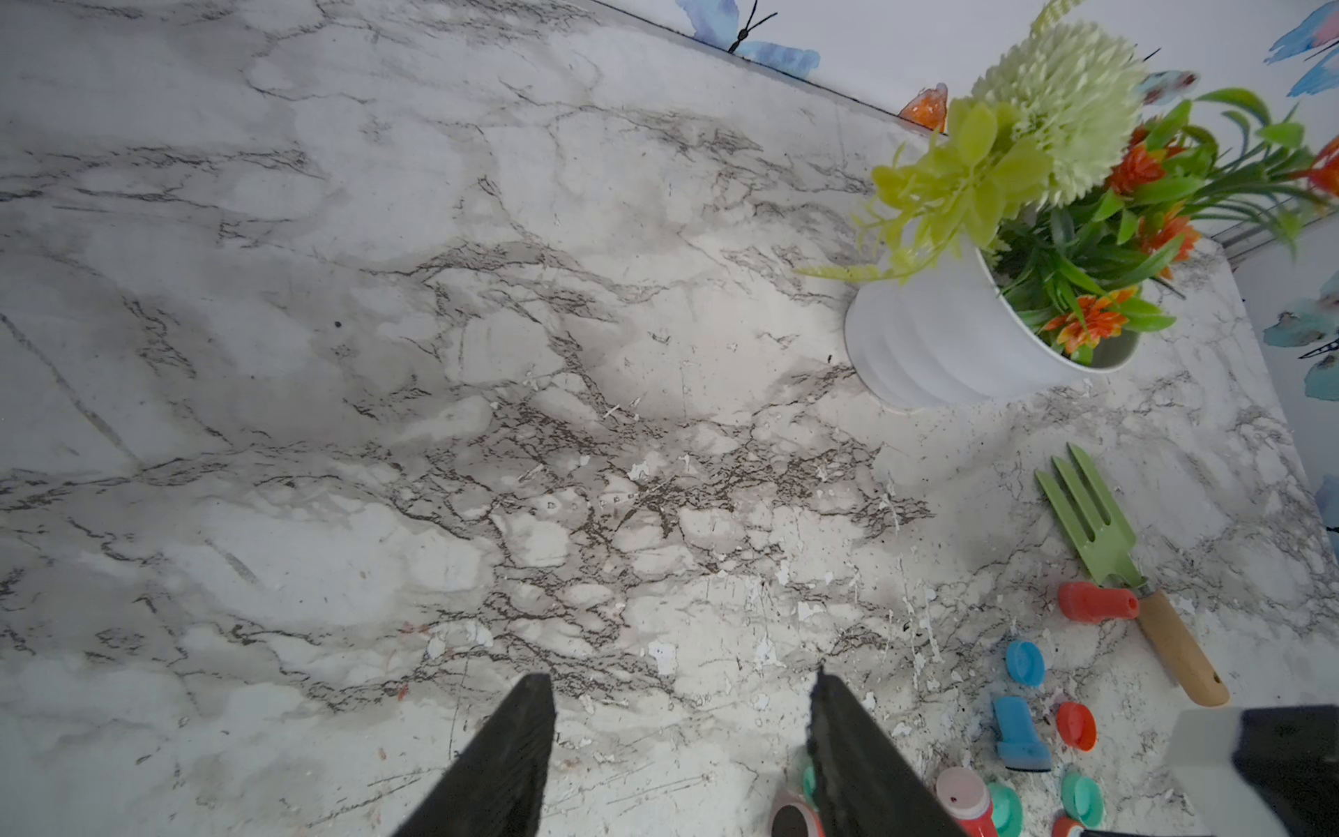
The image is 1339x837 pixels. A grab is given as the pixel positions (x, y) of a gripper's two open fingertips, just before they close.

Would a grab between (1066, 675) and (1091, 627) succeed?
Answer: No

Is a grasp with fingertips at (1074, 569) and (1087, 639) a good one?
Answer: Yes

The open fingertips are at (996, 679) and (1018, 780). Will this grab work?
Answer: Yes

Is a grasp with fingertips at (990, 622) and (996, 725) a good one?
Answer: No

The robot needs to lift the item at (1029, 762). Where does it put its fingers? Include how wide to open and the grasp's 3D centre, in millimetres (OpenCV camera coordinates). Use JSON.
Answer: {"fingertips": [[1001, 665], [1008, 801]], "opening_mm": 70, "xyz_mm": [204, 176, 290]}

